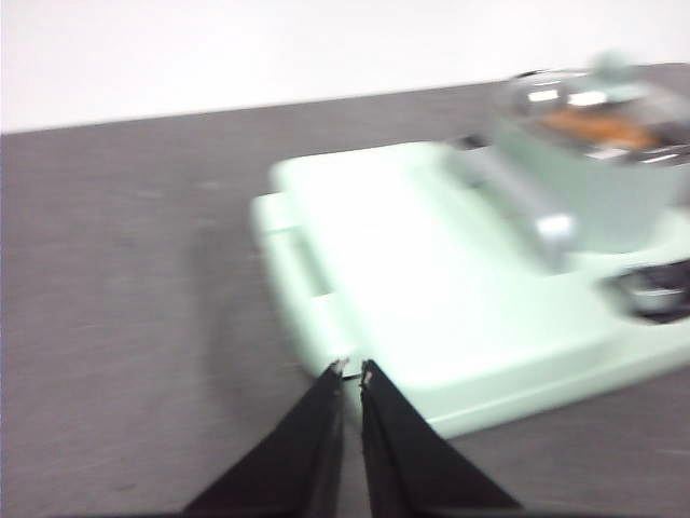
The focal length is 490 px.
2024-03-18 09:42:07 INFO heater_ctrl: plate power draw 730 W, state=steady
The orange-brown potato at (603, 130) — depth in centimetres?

37.9 centimeters

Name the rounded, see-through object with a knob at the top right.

a clear pot lid

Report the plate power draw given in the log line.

730 W

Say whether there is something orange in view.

Yes, something orange can be seen at the upper right.

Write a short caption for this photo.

A pale green appliance holds a pot with a clear lid on a dark grey surface.

